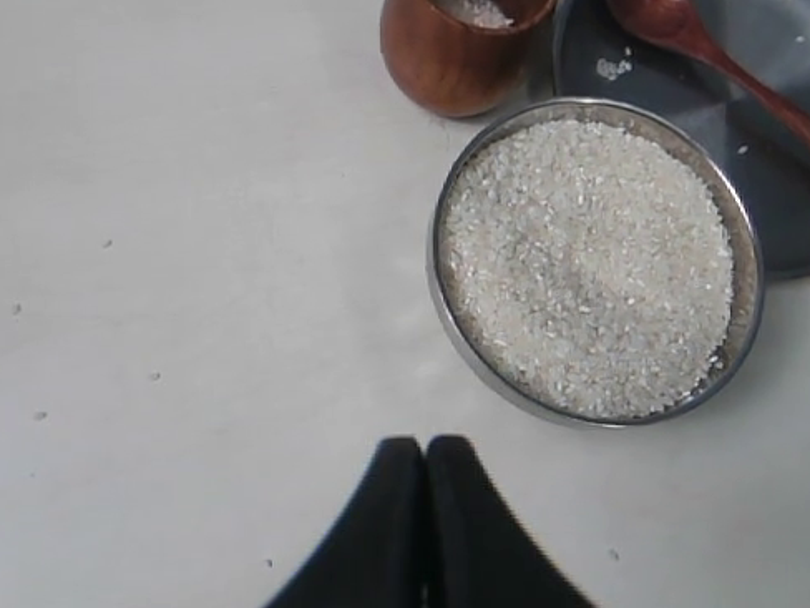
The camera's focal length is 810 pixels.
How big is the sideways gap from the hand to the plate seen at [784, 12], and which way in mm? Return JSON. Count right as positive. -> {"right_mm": 201}
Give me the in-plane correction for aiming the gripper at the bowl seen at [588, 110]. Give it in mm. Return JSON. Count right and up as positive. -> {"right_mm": 73, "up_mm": 18}
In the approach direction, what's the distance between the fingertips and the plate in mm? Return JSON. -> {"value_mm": 376}
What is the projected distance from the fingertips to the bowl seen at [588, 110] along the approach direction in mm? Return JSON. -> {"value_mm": 253}
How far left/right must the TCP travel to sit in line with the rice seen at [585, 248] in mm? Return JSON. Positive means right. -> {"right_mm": 69}
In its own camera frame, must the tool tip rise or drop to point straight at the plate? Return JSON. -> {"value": "up"}
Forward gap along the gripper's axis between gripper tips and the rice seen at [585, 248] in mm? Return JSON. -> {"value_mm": 223}
